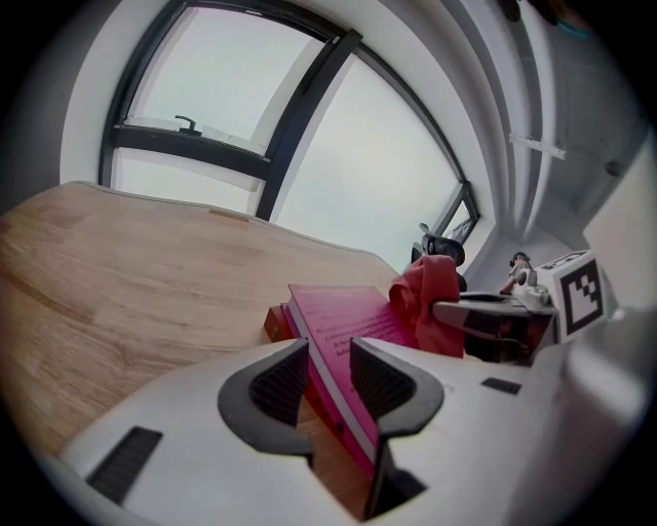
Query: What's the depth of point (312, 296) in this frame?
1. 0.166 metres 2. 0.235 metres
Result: 1.
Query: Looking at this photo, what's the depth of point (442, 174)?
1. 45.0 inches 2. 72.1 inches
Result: 1.
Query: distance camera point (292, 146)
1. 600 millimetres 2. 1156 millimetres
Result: 1.
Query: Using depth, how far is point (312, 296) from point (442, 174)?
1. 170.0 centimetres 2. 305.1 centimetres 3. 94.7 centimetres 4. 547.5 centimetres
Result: 1.
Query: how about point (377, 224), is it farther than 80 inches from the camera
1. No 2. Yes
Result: 1.
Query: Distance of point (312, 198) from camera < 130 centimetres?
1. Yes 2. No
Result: 1.
